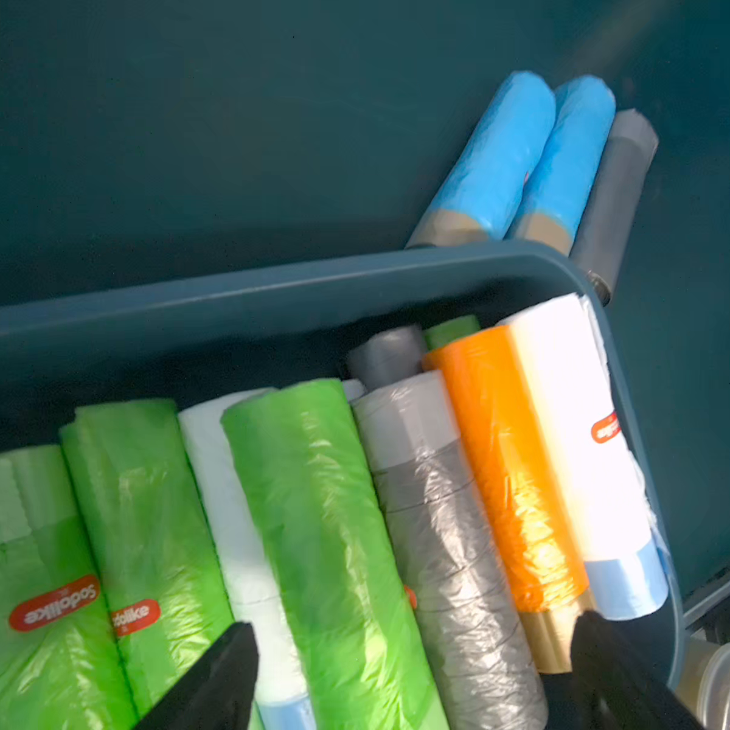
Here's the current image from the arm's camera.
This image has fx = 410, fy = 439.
Question: Would the test x < width / 2 evaluate to true for the grey roll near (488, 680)?
(A) no
(B) yes
Answer: A

Question: As a diptych made by cutting this image in two, which panel shows the grey roll, left or right?
(A) left
(B) right
Answer: B

